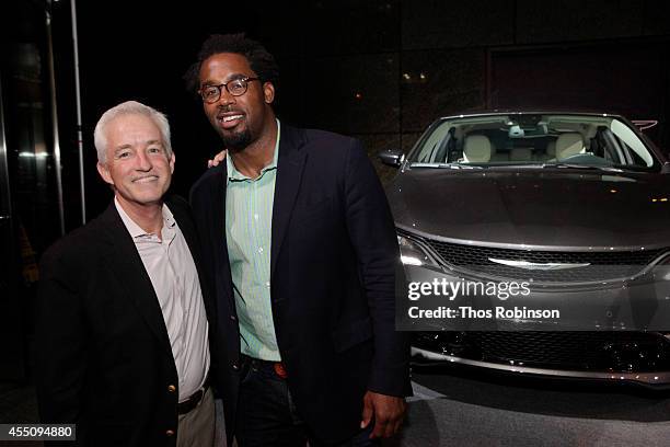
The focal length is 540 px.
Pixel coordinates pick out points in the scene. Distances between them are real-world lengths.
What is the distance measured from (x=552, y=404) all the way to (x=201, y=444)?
1981 mm

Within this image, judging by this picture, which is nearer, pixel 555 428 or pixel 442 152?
pixel 555 428

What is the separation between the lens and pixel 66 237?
140 cm

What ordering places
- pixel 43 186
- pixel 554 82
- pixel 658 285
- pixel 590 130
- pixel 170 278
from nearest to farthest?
pixel 170 278
pixel 658 285
pixel 590 130
pixel 43 186
pixel 554 82

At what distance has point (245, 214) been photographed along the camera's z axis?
158 centimetres

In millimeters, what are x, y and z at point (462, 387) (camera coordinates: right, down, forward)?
(733, 940, 3127)

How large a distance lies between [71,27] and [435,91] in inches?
192

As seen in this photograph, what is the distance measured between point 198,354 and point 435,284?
4.76 ft

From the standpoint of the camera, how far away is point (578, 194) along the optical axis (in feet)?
9.86

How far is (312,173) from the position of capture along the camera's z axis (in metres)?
1.51

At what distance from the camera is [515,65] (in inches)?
283

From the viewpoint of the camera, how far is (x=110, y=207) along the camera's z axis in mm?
1532

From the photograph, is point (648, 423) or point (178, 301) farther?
point (648, 423)

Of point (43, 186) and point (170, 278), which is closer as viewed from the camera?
point (170, 278)

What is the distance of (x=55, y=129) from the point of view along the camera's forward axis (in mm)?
3820

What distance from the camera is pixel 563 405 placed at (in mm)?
2848

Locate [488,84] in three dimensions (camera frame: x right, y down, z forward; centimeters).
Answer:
(205, -185, 727)

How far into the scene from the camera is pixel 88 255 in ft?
4.53

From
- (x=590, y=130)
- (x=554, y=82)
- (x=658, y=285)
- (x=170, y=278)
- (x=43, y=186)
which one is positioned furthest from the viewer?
(x=554, y=82)

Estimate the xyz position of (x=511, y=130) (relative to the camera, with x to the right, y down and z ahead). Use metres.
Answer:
(1.36, -0.71, 4.18)

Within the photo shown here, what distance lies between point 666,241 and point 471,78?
518 centimetres

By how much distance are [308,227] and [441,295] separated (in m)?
1.43

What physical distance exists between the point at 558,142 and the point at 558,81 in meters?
3.61
